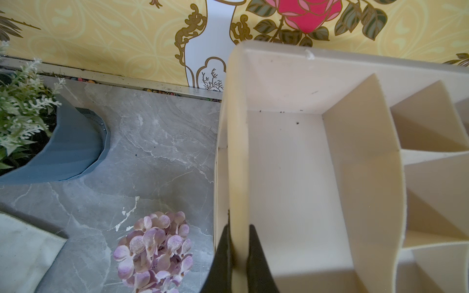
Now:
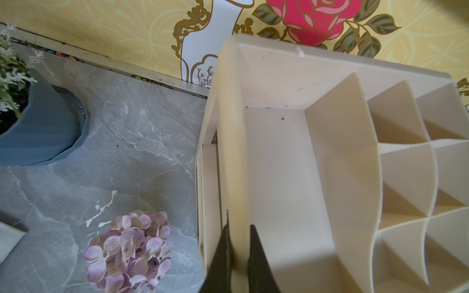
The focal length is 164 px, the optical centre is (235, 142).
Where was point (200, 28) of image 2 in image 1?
[198, 33]
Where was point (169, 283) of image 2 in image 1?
[194, 280]
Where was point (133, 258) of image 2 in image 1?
[156, 255]
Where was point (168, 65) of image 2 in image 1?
[174, 74]
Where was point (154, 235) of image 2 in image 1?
[174, 233]
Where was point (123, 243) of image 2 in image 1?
[146, 242]
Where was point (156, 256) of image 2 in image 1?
[178, 253]
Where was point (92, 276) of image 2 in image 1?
[122, 273]
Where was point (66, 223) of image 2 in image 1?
[98, 229]
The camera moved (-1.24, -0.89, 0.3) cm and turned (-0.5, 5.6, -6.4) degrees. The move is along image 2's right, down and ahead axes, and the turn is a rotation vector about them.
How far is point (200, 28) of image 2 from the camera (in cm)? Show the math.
Match in image 1: (198, 33)
Lens distortion: small, but non-square pixels can throw off triangulation
Depth by eye: about 27.0 cm
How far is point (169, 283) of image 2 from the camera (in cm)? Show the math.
Match in image 1: (194, 280)
Lens distortion: small, but non-square pixels can throw off triangulation
Depth by eye: about 27.4 cm
